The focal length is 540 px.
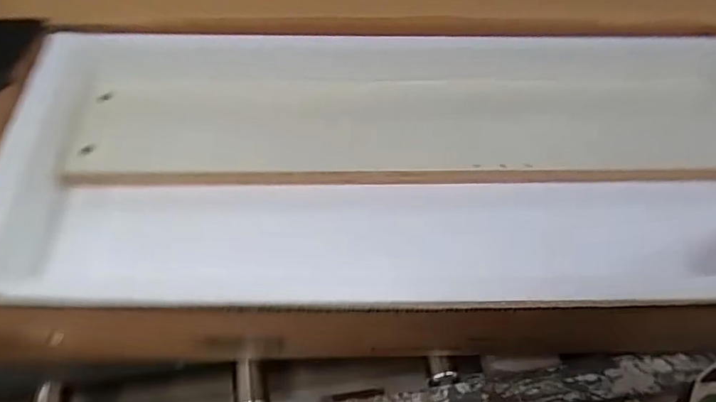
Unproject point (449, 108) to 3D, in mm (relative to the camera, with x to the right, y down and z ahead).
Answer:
(121, -123, 729)

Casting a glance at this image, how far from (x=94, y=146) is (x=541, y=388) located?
22.74 inches

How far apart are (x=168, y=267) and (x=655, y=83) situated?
2.225 ft

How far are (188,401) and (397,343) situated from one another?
11.48 inches

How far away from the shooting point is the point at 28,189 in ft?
2.021

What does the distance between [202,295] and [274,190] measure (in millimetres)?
157

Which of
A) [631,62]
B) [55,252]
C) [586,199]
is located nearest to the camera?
[55,252]

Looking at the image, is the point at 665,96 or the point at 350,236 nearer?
the point at 350,236

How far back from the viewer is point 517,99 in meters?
0.736

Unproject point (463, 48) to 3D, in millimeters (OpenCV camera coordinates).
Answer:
(140, -202, 728)

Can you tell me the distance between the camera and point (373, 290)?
67.2 centimetres

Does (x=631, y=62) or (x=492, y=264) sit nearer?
(x=492, y=264)

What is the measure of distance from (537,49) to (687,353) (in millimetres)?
409

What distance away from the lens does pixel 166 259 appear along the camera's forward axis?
63.3cm

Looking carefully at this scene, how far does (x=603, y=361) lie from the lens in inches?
22.38

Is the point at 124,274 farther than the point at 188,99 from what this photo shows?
No

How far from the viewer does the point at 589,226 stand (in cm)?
66.5

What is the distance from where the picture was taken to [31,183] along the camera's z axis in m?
0.620

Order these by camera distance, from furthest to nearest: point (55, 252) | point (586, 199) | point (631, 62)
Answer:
point (631, 62) → point (586, 199) → point (55, 252)

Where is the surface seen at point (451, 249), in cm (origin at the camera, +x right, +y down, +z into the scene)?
(11.5, 6.0, 66.3)

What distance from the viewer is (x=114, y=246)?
62.3cm

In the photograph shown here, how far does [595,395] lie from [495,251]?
0.194m

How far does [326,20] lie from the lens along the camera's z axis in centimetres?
72.4
